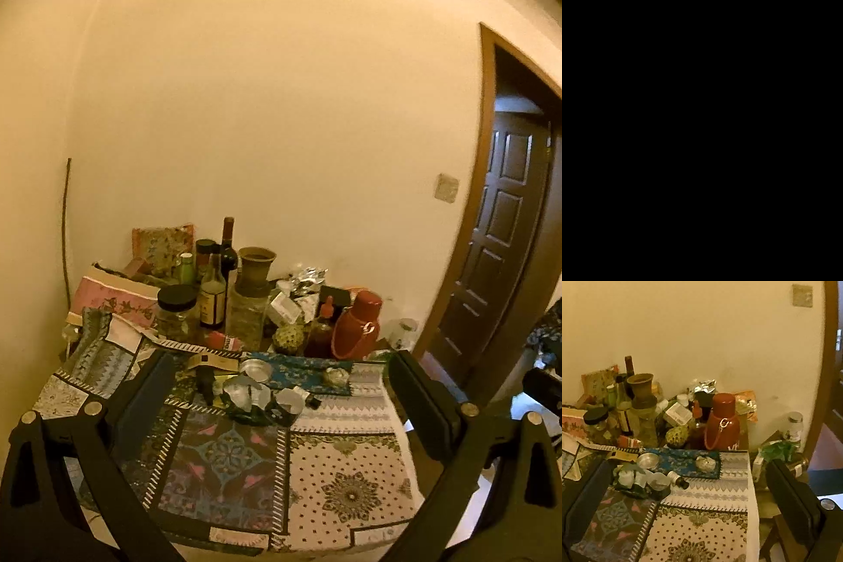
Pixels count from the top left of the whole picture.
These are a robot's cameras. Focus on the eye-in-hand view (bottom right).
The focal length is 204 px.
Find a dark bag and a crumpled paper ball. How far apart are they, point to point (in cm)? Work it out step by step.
Dark bag: pixel (641, 481), depth: about 49.3 cm
Crumpled paper ball: pixel (706, 463), depth: about 53.4 cm
Difference across the image: about 17.3 cm
Depth difference = 53.4 - 49.3 = 4.1 cm
Total distance = sqrt(difference across the image^2 + depth difference^2) = sqrt(17.3^2 + 4.1^2) = 17.8 cm
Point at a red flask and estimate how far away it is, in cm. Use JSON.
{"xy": [722, 423], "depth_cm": 53.3}
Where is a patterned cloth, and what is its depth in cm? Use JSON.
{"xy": [692, 545], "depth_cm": 35.7}
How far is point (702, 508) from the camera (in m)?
0.445
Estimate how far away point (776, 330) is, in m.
0.686
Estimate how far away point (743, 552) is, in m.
0.326
